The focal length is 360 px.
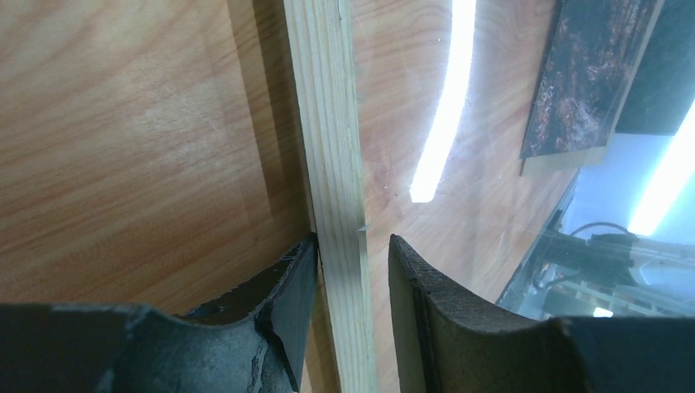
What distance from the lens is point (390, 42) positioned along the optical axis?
160 mm

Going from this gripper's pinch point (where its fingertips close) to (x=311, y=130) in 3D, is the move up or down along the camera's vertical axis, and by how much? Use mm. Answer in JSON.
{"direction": "up", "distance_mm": 42}

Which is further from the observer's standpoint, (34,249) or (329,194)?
(329,194)

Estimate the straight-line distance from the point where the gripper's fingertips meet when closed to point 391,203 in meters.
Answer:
0.055

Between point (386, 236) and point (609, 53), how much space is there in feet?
1.506

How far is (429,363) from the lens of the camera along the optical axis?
0.239 feet

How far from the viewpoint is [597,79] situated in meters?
0.464

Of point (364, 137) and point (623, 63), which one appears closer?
point (364, 137)

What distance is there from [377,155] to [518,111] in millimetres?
228

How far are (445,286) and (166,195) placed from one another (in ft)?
0.263

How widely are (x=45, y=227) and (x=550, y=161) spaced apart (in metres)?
0.519

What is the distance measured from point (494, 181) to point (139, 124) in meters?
0.312

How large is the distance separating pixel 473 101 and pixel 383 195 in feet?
0.368

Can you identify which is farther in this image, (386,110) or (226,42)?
(386,110)

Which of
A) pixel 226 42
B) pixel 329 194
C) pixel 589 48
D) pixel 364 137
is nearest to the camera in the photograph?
pixel 226 42

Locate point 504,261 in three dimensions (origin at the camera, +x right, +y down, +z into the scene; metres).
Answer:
(0.197, 0.081, 0.463)

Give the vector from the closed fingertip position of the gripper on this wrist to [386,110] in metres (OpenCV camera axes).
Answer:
(0.017, -0.061, 0.022)

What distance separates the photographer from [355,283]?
0.498 feet

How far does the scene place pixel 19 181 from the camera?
74 mm

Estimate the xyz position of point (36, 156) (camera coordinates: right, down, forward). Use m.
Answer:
(-0.068, -0.009, 0.075)

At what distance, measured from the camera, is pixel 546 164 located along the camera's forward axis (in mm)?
470

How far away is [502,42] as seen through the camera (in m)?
0.261

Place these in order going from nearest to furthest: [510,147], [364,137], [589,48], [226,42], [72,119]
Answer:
[72,119]
[226,42]
[364,137]
[510,147]
[589,48]

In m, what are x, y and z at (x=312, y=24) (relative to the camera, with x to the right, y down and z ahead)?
(-0.013, -0.056, 0.113)

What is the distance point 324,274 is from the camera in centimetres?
14.7

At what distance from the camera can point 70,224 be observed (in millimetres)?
83

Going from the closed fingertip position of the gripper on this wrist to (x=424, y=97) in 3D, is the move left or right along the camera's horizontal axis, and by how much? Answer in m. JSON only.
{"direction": "right", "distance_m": 0.040}
